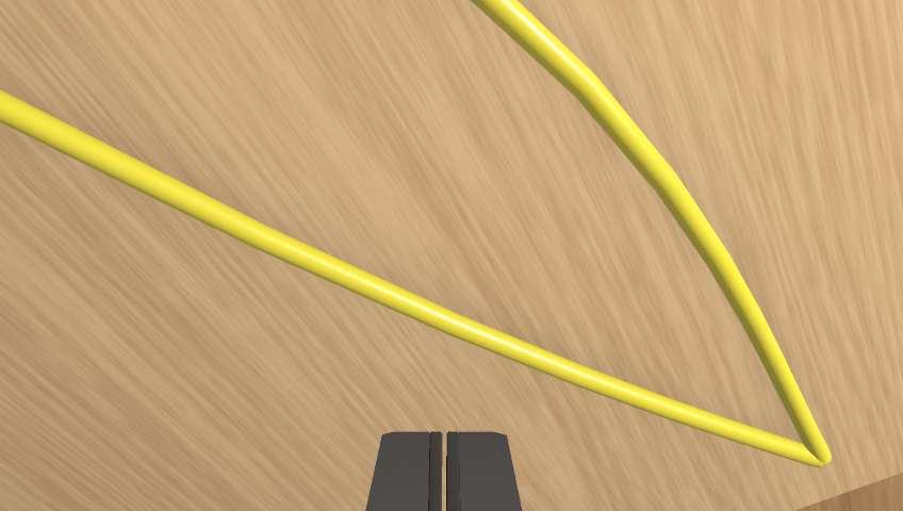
Estimate the distance between the fingertips and the surface at (34, 240). Report lengths in inches. 4.0
Along the approach axis only, how far from the fingertips to the surface at (149, 462)? Report lengths in inches. 1.5
how far is the surface at (149, 462) off the gripper centerline, left or right? Report lengths in inches. Positive means right. -3.1
